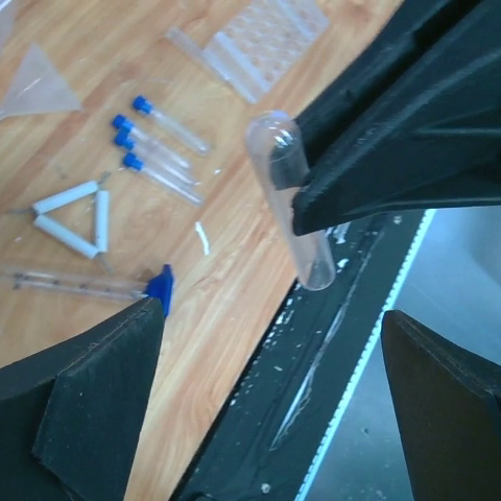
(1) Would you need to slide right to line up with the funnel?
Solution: No.
